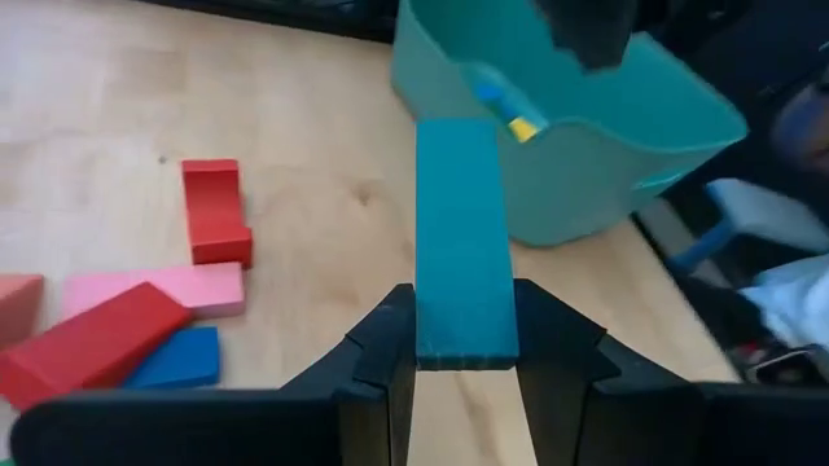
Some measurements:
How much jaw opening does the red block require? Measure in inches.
approx. 1.2 inches
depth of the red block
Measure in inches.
approx. 9.3 inches
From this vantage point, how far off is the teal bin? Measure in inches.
approx. 9.3 inches
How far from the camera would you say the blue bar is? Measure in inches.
approx. 4.1 inches
